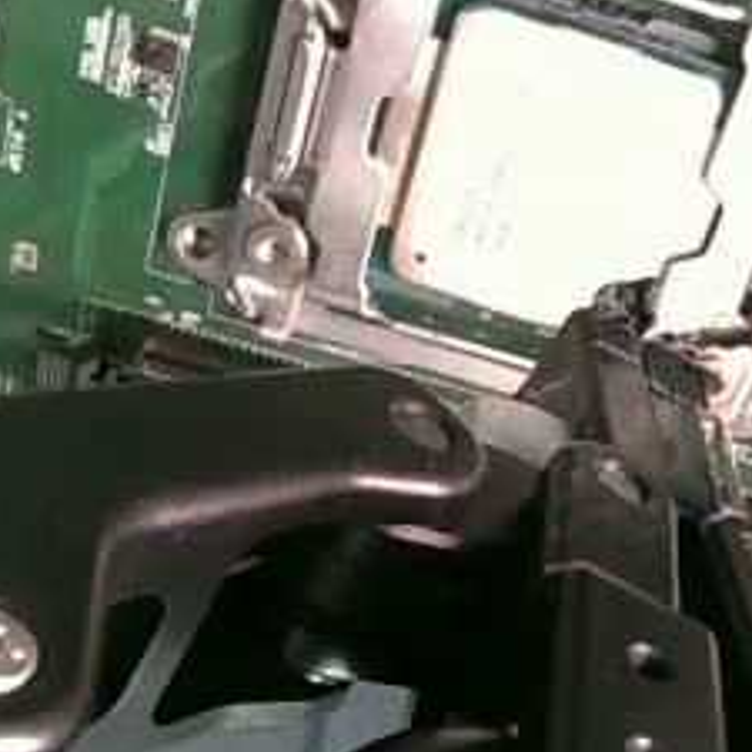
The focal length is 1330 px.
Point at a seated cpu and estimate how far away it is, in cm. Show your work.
Location: (536, 155)
Edge pixels: (419, 134), (709, 225)
Apparent size = √((709 − 419)² + (225 − 134)²) = 304 px
True size ≈ 4.4 cm
Depth = focal length × true size / apparent size = 1330 × 4.4 / 304 = 19.3 cm
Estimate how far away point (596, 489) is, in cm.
12.1
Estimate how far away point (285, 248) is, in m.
0.198
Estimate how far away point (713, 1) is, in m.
0.180
